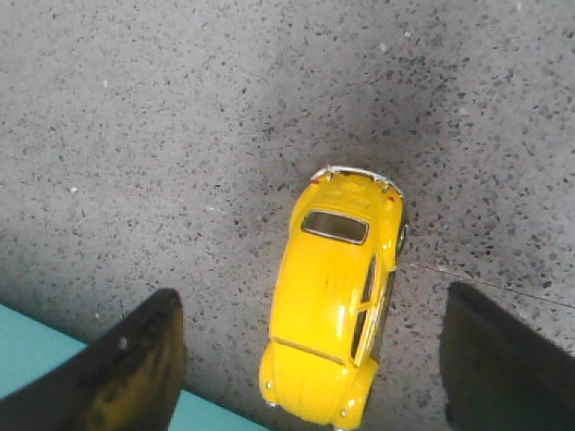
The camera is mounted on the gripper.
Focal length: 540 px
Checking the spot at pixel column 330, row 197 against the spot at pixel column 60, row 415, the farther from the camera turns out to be the spot at pixel column 330, row 197.
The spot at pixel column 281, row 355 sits 21.5 cm from the camera.
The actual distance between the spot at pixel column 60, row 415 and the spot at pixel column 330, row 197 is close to 15.8 cm.
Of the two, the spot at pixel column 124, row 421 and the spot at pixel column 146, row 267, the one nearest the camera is the spot at pixel column 124, row 421.
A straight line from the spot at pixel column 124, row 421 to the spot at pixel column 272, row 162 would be 17.6 cm long.
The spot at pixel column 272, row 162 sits 25.0 cm from the camera.
